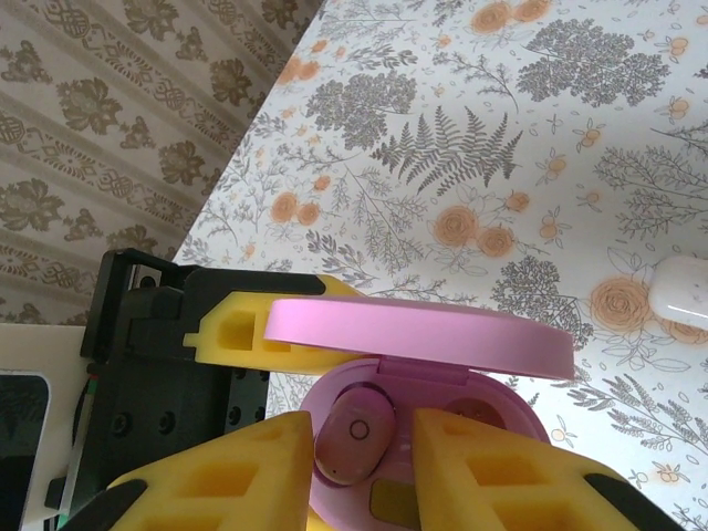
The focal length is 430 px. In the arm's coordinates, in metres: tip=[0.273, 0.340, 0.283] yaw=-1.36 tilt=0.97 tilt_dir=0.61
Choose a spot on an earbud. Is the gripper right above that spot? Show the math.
Earbud: at (355, 433)
Where the gripper would land: (362, 429)
Offset right in the picture ≈ 0.001 m
Offset up in the picture ≈ -0.001 m
Picture right, in the arm's axes = (cos(yaw), sin(yaw)) = (cos(-1.36), sin(-1.36)) = (0.209, -0.978)
Picture up, in the arm's axes = (-sin(yaw), cos(yaw)) = (0.978, 0.209)
Move = offset right × picture right + offset up × picture up = 0.001 × (0.209, -0.978) + (-0.001) × (0.978, 0.209) = (-0.001, -0.001) m
Target = tip + move = (0.273, 0.340) + (-0.001, -0.001) = (0.272, 0.339) m
Distance to move = √((-0.001)² + (-0.001)²) = 0.001 m
Lined up (within 0.02 m)? 0.001 < 0.02, so yes
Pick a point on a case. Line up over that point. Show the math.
Case: at (420, 332)
Where the gripper would land: (362, 429)
Offset right in the picture ≈ 0.024 m
Offset up in the picture ≈ 0.012 m
Picture right, in the arm's axes = (cos(yaw), sin(yaw)) = (cos(-1.36), sin(-1.36)) = (0.209, -0.978)
Picture up, in the arm's axes = (-sin(yaw), cos(yaw)) = (0.978, 0.209)
Move = offset right × picture right + offset up × picture up = 0.024 × (0.209, -0.978) + 0.012 × (0.978, 0.209) = (0.017, -0.021) m
Target = tip + move = (0.273, 0.340) + (0.017, -0.021) = (0.290, 0.319) m
Distance to move = √(0.017² + (-0.021)²) = 0.027 m
Already lined up (within 0.02 m)? 0.027 ≥ 0.02, so no
